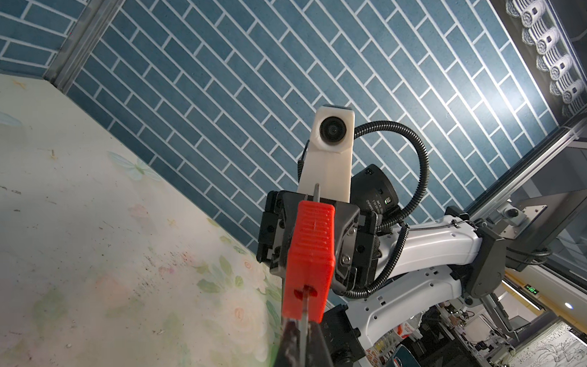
Check whether the distance from the camera to the spot at pixel (540, 53) is below 100 cm.
Options: Yes | No
Answer: Yes
Along the viewing direction, how far away is the spot at pixel (360, 98)?
Options: 249.8 cm | 63.9 cm | 126.4 cm
Answer: 63.9 cm
Distance of the spot at pixel (462, 173) from the lens?
Options: 44.5 cm | 110.8 cm | 70.2 cm
Answer: 70.2 cm
What is the depth value of the spot at pixel (165, 152)?
Options: 66.0 cm | 41.9 cm | 103.9 cm
Answer: 66.0 cm
depth of the spot at pixel (424, 274)
Options: 41.7 cm | 14.3 cm | 29.2 cm | 20.4 cm
Answer: 41.7 cm
What distance separates the spot at pixel (167, 334) from the camera?
Options: 66.4 cm | 130.7 cm | 33.7 cm
Answer: 33.7 cm
Depth to the spot at pixel (31, 69), please.
Options: 21.5 cm | 13.5 cm | 34.2 cm | 54.5 cm
Answer: 54.5 cm
